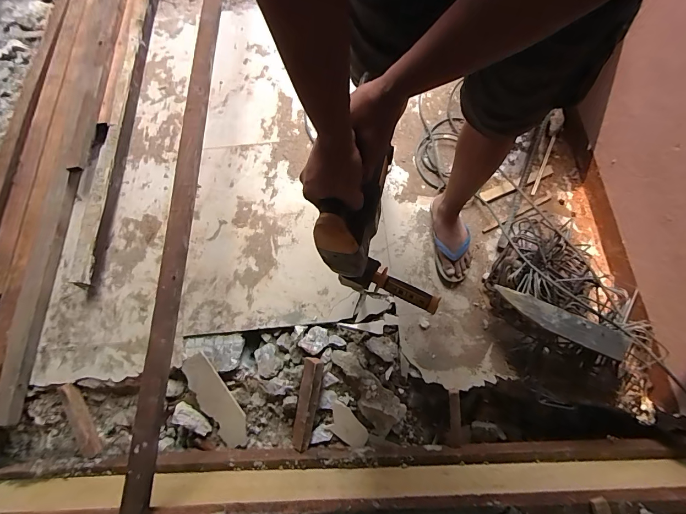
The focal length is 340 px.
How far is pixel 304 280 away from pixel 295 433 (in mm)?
415

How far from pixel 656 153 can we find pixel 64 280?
5.270ft

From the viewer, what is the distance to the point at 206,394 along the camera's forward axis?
958 millimetres

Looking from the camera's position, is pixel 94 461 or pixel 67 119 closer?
pixel 94 461

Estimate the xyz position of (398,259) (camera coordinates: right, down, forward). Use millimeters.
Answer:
(166, 7, 1021)

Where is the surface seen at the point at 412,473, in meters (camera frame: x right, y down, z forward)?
(0.170, 0.531, 0.846)

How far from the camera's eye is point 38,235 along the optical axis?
1038 mm

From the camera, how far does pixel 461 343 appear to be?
0.947 meters

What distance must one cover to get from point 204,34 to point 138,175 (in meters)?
0.490

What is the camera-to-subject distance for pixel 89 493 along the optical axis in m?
0.849

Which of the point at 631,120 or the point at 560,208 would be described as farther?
the point at 560,208

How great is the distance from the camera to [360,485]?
81.2cm

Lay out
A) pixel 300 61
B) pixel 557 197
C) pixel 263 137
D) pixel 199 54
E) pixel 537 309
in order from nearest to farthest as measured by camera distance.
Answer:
pixel 300 61, pixel 537 309, pixel 199 54, pixel 557 197, pixel 263 137

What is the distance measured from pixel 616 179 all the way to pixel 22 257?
1.703 metres

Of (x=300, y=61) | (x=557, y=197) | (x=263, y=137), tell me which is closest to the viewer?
(x=300, y=61)

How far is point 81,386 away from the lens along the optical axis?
96.0 centimetres

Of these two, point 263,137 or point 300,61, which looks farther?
point 263,137

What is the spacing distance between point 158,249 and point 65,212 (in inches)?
12.20

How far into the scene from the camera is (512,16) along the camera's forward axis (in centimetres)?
29.3

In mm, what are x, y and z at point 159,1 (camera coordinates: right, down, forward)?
(-755, -1050, 1416)

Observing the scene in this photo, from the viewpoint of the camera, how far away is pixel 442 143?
113.4cm

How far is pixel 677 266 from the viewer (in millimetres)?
775

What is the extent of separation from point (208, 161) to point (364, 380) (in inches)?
33.51
